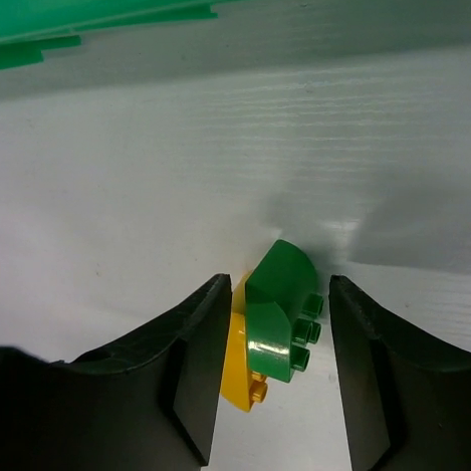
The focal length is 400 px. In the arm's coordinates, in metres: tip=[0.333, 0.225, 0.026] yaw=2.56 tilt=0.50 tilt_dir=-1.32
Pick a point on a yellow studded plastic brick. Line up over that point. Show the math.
Yellow studded plastic brick: at (243, 388)
Spot straight below the gripper: (278, 283)
Error right in the picture ~ -0.015 m
Error up in the picture ~ -0.058 m
Picture right, in the arm's axes = (cos(yaw), sin(yaw)) = (cos(2.56), sin(2.56)) = (-0.836, 0.549)
Picture up, in the arm's axes = (-sin(yaw), cos(yaw)) = (-0.549, -0.836)
Move = error right * picture right + error up * picture up = -0.015 * (-0.836, 0.549) + (-0.058) * (-0.549, -0.836) = (0.044, 0.040) m
New position = tip + move = (0.333, 0.225) + (0.044, 0.040) = (0.377, 0.265) m
Distance to move = sqrt(0.044**2 + 0.040**2) = 0.059 m
Lined up before the move (within 0.02 m)? 0.059 >= 0.02, so no
